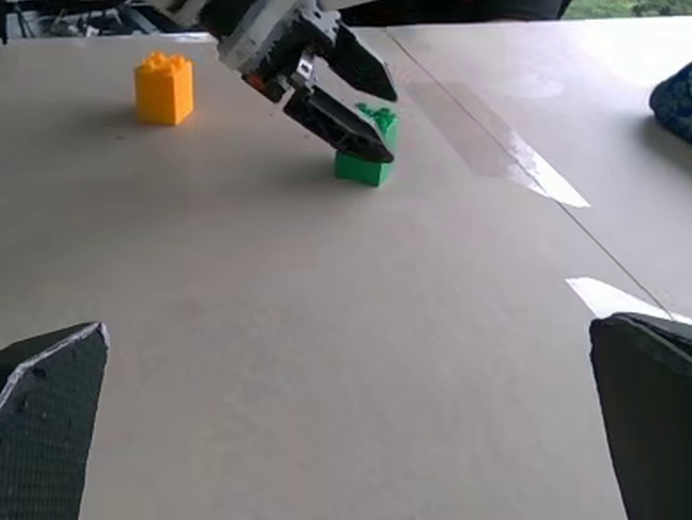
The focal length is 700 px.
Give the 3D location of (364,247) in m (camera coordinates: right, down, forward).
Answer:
(0.010, -0.006, 0.377)

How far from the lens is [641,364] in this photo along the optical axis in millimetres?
89

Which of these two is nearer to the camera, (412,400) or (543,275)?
(412,400)

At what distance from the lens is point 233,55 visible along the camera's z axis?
38.9cm

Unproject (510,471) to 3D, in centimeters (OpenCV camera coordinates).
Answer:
(6.2, 8.0, 26.6)

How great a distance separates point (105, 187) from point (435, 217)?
194mm

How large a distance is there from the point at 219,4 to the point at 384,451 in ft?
0.87

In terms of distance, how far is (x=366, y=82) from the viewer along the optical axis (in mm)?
451

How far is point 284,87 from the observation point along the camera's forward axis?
1.314 ft

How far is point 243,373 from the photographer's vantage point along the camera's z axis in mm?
296

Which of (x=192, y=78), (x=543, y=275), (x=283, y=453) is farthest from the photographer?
(x=192, y=78)

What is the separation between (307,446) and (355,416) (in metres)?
0.03

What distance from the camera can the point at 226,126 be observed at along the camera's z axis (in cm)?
47.3

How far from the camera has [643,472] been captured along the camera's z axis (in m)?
0.09

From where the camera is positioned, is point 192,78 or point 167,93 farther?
point 192,78

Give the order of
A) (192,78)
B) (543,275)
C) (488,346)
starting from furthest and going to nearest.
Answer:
(192,78) > (543,275) > (488,346)

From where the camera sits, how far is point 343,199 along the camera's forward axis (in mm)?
414

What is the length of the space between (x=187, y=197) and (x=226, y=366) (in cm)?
13.9

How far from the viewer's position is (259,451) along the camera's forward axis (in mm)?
265

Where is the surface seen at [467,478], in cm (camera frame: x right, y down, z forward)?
(4.5, 8.2, 26.3)

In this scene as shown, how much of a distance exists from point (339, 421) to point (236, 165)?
209 mm

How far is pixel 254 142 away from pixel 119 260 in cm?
14.3

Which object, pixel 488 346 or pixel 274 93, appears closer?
pixel 488 346
